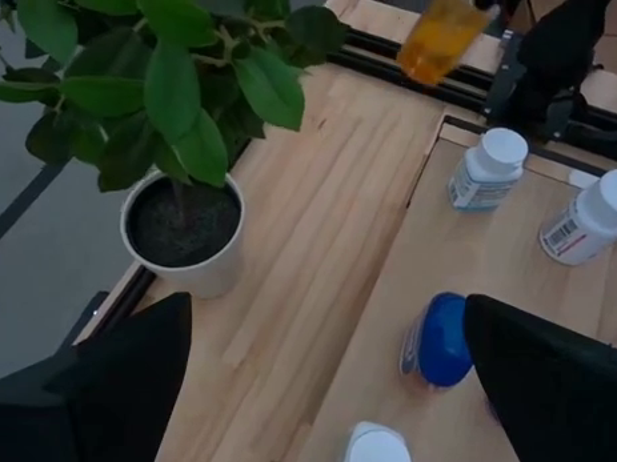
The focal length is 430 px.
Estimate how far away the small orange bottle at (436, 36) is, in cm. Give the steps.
True size ≈ 4.0 cm
Edge pixels: (417, 23), (462, 54)
Apparent size = √((462 − 417)² + (54 − 23)²) = 55 px
Depth = focal length × true size ÷ apparent size = 430 × 4.0 ÷ 55 = 31.3 cm
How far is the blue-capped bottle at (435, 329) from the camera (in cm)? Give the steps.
True size ≈ 6.4 cm
Edge pixels: (435, 296), (435, 388)
Apparent size = 388 − 296 = 92 px
Depth = focal length × true size ÷ apparent size = 430 × 6.4 ÷ 92 = 29.9 cm
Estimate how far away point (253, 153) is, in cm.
66.1
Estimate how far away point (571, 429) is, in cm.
7.3
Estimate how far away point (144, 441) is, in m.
0.080
